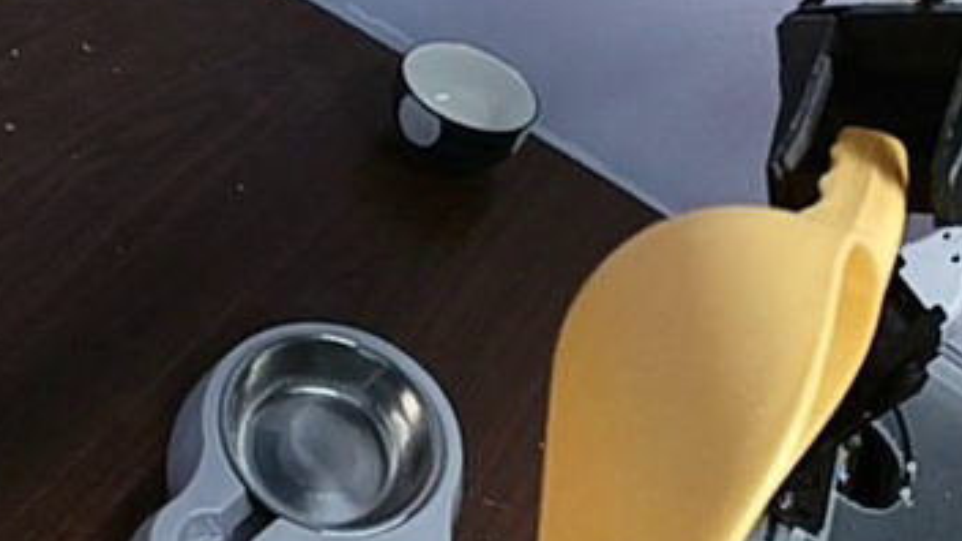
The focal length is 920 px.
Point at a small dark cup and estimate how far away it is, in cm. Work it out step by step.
Pixel: (465, 105)
Edge pixels: (394, 105), (537, 105)
Size in the image = 537 − 394 = 143 px
Physical size ≈ 11.4 cm
Depth = focal length × physical size ÷ size in the image = 920 × 11.4 ÷ 143 = 73.3 cm
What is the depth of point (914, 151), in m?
0.284
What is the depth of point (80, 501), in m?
0.416
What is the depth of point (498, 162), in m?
0.705
